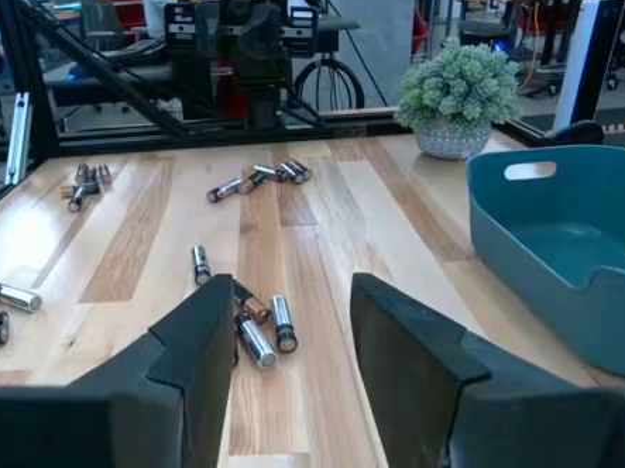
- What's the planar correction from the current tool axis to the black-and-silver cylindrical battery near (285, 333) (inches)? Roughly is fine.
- Right 1 inch, down 5 inches
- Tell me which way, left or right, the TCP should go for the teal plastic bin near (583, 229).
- Right
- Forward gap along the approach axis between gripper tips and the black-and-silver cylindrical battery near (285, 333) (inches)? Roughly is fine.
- 7 inches
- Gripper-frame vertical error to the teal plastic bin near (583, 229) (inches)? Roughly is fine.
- Down 4 inches
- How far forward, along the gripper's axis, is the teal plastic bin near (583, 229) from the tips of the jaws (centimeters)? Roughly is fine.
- 29 centimeters
